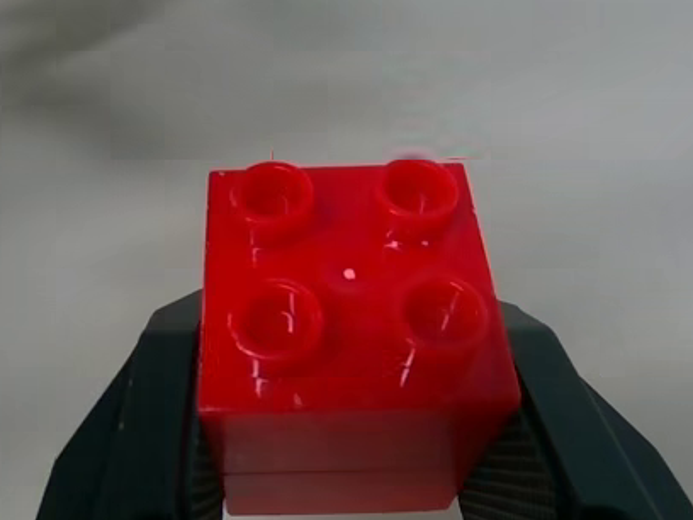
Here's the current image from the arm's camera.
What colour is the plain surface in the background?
The background surface is grey.
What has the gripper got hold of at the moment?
It is holding a red toy block with four round studs on top.
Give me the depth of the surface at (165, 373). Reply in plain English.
7.0 cm, roughly.
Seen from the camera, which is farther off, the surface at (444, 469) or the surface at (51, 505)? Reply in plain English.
That's the surface at (444, 469).
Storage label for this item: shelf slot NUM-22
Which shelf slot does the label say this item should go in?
Shelf slot NUM-22
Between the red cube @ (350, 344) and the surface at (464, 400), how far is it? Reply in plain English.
I'd say 1.2 cm.
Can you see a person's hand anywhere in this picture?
No, there is no person's hand in view.
